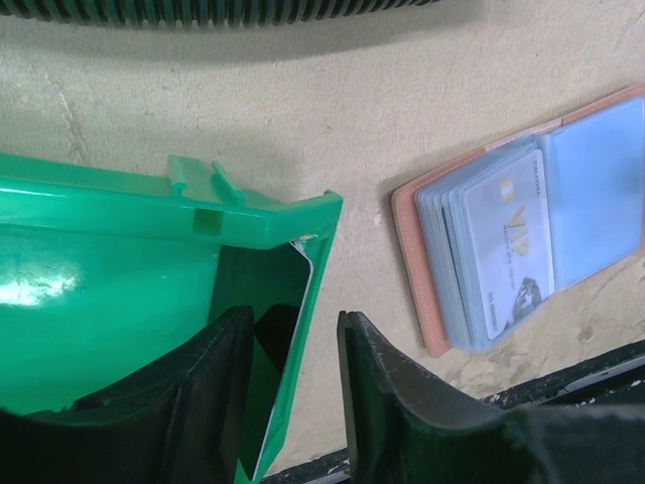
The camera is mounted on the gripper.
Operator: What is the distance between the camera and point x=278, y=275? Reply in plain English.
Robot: Somewhere near 14.8 cm.
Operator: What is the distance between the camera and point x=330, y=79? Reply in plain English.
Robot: Somewhere near 18.2 cm.
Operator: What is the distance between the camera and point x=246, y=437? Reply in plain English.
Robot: Somewhere near 15.7 cm.
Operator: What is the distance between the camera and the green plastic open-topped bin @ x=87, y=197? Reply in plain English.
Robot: Somewhere near 9.9 cm.
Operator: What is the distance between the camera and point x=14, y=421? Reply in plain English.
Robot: Somewhere near 3.6 cm.
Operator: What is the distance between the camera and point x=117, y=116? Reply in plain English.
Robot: Somewhere near 16.1 cm.
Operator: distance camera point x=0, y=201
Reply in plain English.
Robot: I'd say 9.2 cm.
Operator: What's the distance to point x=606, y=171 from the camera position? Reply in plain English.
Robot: Maybe 22.8 cm.
